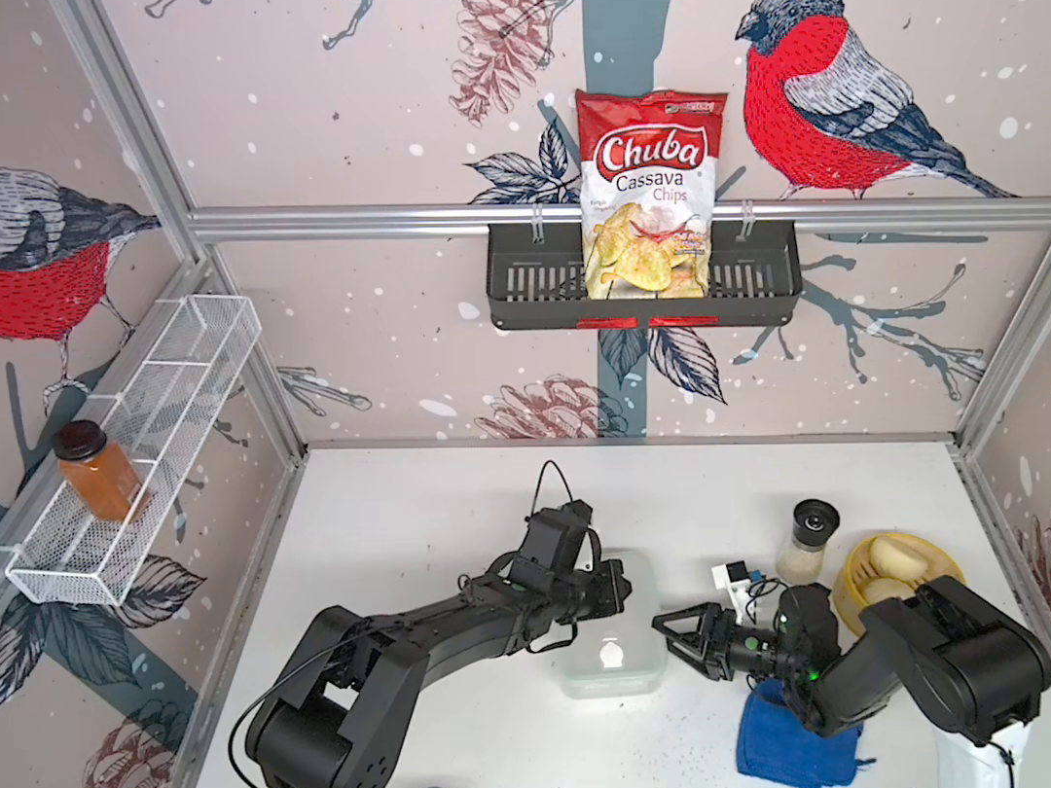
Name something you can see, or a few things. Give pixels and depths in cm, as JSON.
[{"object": "salt grinder black top", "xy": [815, 521], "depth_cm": 97.7}, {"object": "red cassava chips bag", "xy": [647, 160], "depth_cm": 86.4}, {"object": "orange sauce bottle black cap", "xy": [96, 473], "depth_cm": 67.3}, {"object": "aluminium horizontal frame bar", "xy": [226, 221], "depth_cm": 95.6}]
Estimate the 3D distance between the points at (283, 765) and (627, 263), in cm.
66.9
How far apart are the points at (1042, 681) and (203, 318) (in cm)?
102.9
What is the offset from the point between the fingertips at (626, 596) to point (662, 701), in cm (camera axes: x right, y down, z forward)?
4.7, 13.6, -1.6
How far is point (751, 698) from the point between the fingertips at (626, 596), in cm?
20.8
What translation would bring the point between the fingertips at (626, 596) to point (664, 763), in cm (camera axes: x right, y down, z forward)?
4.4, 19.8, -6.8
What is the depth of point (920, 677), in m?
0.574
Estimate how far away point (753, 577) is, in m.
0.929
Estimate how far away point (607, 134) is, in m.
0.866
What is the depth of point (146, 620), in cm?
88.8
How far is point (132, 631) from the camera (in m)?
0.861
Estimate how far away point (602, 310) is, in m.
0.947
